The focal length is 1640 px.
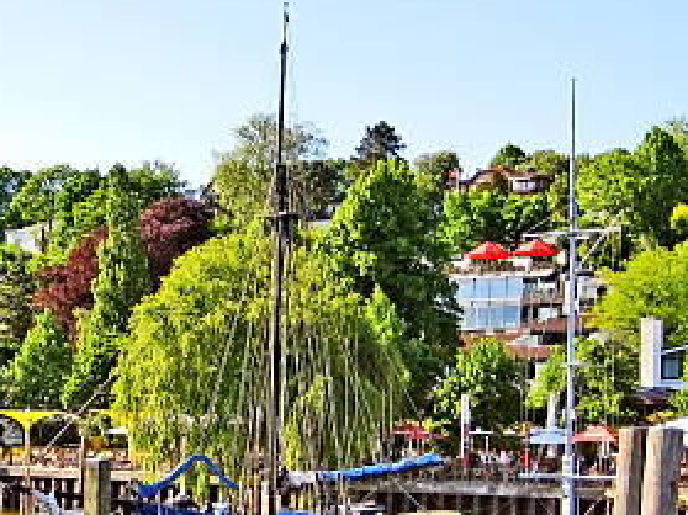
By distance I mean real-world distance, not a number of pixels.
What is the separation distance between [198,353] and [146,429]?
3.07 meters

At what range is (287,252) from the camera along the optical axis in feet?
158

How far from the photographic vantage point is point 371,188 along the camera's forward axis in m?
72.0

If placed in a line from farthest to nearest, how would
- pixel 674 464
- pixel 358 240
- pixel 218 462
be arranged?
pixel 358 240 → pixel 218 462 → pixel 674 464

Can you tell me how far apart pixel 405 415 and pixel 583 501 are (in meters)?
11.3

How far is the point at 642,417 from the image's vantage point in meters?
75.5

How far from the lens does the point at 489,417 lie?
7768cm

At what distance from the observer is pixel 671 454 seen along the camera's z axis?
18392 millimetres

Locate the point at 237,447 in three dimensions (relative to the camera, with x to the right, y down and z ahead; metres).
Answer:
(-3.25, 5.84, 50.21)

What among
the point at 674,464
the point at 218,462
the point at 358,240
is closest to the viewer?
the point at 674,464

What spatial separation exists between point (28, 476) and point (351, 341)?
2155 centimetres

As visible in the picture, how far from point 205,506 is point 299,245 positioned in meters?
16.2

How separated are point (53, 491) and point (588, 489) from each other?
74.4ft

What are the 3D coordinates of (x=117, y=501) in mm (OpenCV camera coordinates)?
(-5297, 5703, 37913)

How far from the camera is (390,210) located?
72.5 metres

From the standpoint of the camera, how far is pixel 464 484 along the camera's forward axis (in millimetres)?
59770

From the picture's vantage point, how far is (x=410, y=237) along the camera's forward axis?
72.9 m

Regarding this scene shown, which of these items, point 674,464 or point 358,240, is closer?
point 674,464

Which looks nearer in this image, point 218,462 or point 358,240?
point 218,462

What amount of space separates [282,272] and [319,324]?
741cm

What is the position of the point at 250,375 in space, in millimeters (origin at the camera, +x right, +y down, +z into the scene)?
(-3000, 3792, 52503)

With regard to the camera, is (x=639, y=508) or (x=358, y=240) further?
(x=358, y=240)

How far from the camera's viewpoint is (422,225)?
73.6 metres
